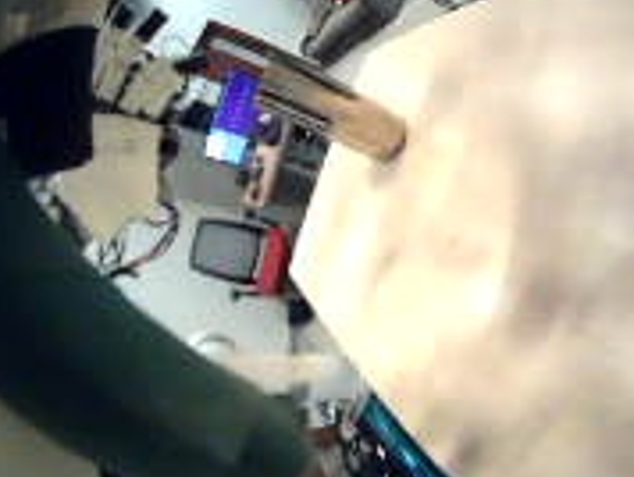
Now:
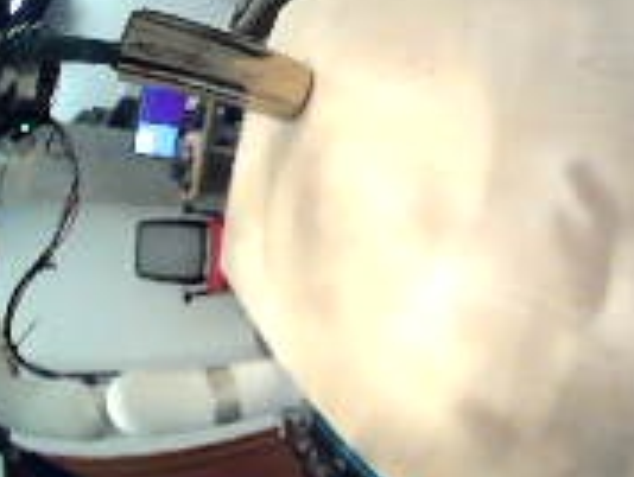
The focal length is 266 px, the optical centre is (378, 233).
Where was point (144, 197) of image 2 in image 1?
[208, 198]
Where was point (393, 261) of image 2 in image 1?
[463, 286]
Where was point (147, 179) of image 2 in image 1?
[214, 182]
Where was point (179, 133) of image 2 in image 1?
[249, 143]
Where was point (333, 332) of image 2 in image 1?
[404, 334]
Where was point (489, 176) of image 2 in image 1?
[535, 237]
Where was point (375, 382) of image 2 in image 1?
[435, 373]
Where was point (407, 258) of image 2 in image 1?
[474, 284]
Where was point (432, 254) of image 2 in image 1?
[492, 284]
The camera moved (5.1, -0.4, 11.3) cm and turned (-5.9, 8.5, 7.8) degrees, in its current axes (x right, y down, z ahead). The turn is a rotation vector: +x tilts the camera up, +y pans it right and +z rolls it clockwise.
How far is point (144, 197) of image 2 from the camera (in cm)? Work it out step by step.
Same point in image 1: (208, 198)
Lens distortion: too large to triangulate
Depth by eye ≈ 195.5 cm
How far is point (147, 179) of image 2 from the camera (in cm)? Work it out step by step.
Same point in image 1: (214, 182)
Lens distortion: too large to triangulate
Depth by eye ≈ 194.0 cm
